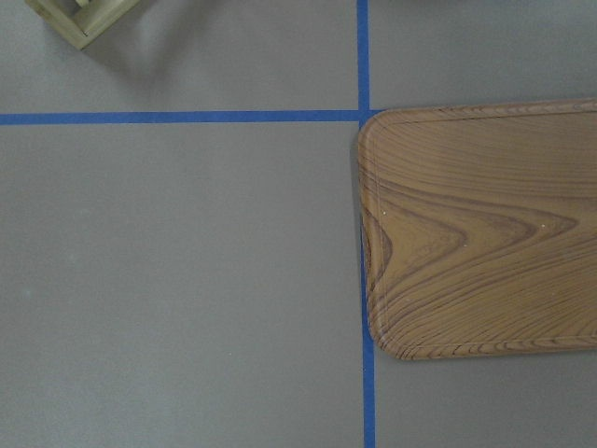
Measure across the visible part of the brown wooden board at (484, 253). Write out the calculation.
True size ≈ 21.3 cm
Endpoints: (476, 106), (490, 354)
Size in pixels = √((490 - 476)² + (354 - 106)²) = 248 px
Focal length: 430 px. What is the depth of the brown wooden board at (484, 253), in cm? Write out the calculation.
Depth = focal length · true size / size in pixels = 430 · 21.3 / 248 = 36.9 cm
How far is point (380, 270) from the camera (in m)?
0.373
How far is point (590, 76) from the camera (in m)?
0.384
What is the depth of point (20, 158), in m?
0.392
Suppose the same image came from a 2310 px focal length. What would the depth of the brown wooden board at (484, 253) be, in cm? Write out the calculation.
Depth = focal length · true size / size in pixels = 2310 · 21.3 / 248 = 198.4 cm
